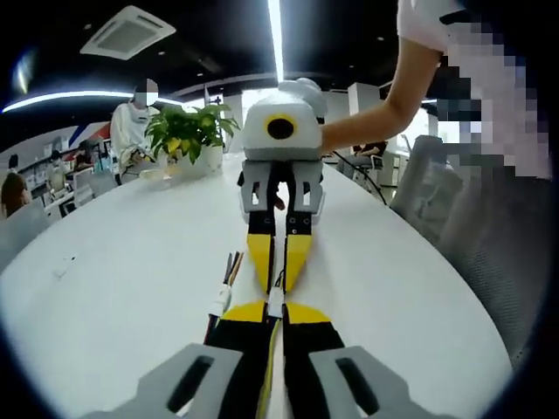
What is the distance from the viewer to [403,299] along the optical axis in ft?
0.412

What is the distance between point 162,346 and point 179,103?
6.341 m

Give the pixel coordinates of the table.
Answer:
(113, 288)

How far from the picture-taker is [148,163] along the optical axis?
40.00 inches

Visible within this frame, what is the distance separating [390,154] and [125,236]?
3903mm

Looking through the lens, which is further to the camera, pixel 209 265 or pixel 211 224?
pixel 211 224

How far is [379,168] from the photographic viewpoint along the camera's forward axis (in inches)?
102.08

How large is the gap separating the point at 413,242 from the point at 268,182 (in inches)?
8.43

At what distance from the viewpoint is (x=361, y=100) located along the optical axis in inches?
149.73

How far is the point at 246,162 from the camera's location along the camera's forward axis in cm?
18.6

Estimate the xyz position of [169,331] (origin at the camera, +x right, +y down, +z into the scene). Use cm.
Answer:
(-8.6, 9.1, 10.7)

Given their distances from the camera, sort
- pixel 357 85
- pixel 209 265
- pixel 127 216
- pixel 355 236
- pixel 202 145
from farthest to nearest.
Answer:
pixel 357 85 → pixel 202 145 → pixel 127 216 → pixel 355 236 → pixel 209 265

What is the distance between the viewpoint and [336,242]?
22.5cm

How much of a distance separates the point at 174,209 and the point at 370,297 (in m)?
0.398

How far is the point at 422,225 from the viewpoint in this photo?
0.776 feet

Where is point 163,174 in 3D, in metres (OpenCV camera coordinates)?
(-0.420, -0.157, 0.573)

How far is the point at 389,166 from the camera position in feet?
10.065

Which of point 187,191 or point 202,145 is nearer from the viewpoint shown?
point 187,191

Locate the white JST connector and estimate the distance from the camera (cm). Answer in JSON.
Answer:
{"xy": [276, 302], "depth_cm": 12.4}
